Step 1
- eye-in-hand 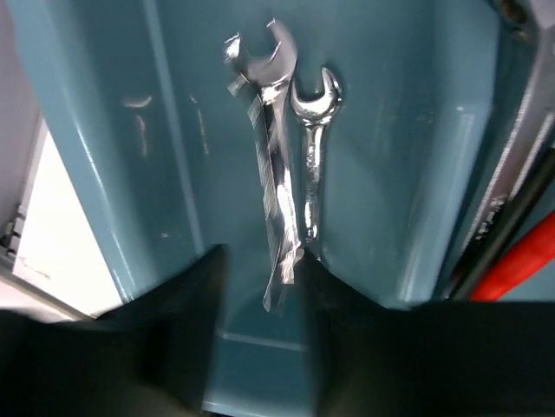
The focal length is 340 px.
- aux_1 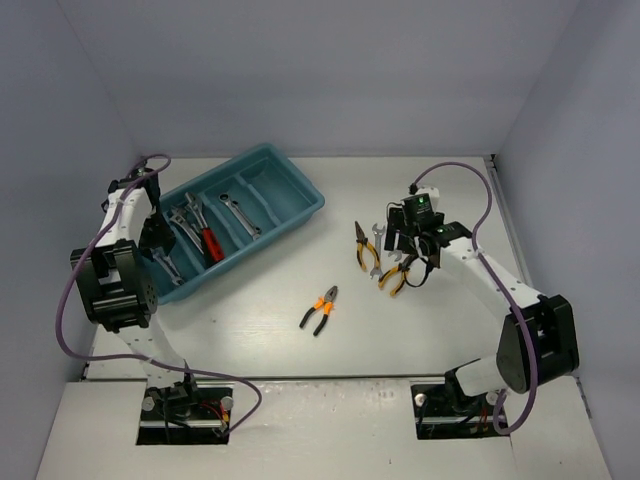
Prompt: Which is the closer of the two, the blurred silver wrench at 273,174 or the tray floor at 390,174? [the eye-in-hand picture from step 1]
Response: tray floor

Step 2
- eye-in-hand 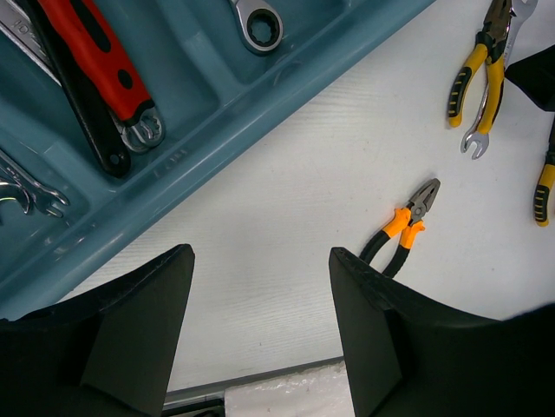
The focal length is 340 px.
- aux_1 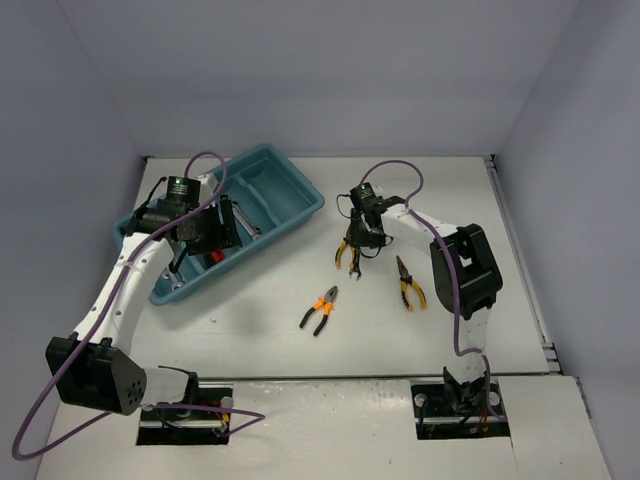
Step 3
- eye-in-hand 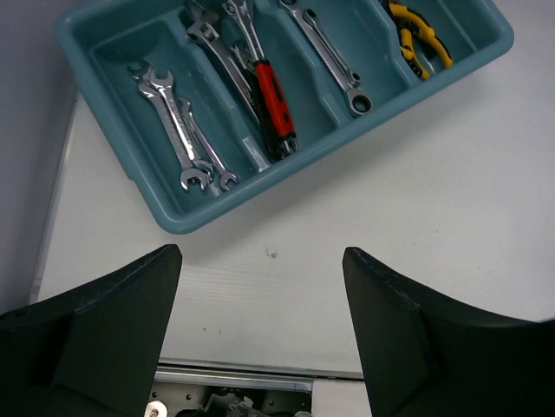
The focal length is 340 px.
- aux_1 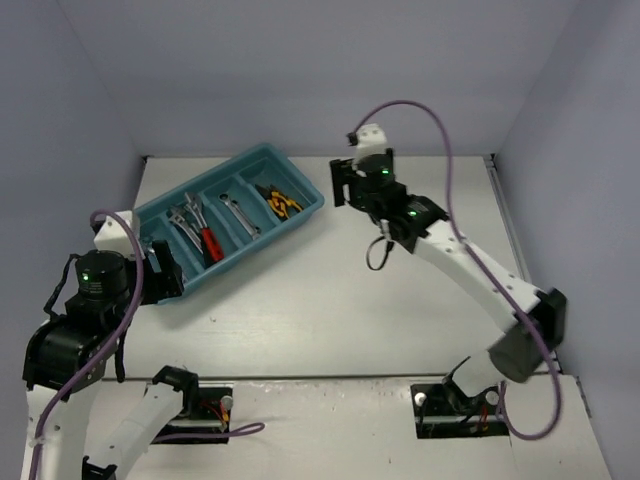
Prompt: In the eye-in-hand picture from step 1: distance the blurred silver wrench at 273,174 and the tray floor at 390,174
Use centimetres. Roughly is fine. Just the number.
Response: 7

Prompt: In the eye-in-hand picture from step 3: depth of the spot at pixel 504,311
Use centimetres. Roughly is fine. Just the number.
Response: 46

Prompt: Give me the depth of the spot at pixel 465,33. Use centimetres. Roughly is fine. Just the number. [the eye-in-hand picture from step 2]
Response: 34

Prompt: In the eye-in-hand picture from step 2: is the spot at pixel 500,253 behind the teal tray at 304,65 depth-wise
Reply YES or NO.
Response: YES

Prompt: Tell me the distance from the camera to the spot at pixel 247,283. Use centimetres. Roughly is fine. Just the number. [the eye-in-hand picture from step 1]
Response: 25

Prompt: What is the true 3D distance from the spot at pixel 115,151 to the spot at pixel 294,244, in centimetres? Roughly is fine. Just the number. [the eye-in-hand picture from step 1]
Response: 13

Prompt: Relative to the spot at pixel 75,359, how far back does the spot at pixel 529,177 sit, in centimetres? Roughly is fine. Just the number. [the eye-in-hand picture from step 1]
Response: 10

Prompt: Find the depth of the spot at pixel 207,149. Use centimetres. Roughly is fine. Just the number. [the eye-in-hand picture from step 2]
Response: 21

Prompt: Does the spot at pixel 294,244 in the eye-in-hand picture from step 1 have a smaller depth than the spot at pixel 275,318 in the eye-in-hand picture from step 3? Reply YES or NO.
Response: YES

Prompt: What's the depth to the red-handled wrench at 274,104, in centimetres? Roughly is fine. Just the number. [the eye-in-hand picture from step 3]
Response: 44

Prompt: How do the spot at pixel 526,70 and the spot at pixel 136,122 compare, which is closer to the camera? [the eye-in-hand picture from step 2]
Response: spot at pixel 136,122

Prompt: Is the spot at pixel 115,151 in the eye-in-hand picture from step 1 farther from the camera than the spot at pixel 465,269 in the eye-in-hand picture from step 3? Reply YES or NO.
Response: NO

